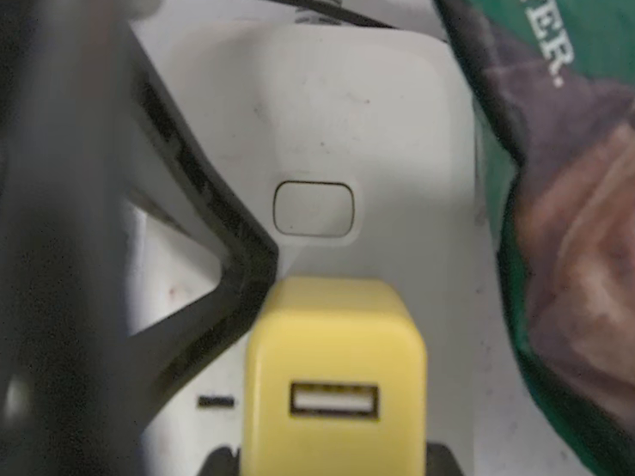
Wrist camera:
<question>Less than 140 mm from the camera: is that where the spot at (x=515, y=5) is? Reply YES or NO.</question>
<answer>YES</answer>
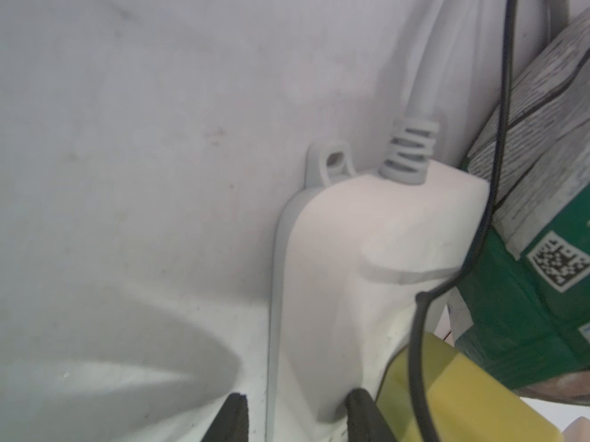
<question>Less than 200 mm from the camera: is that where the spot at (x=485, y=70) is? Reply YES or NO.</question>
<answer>YES</answer>
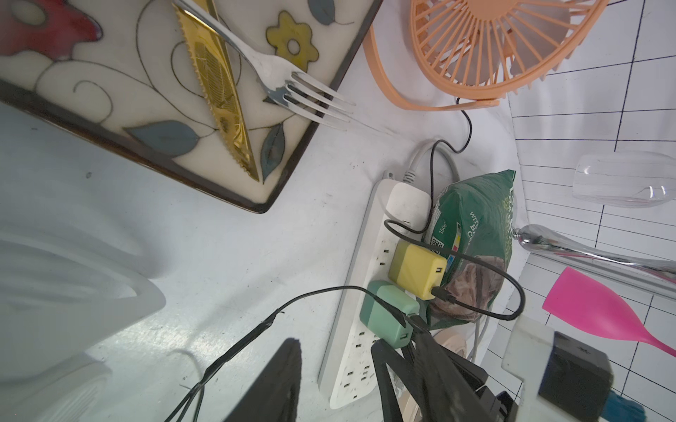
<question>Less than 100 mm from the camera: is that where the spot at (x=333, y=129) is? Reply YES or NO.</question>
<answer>NO</answer>
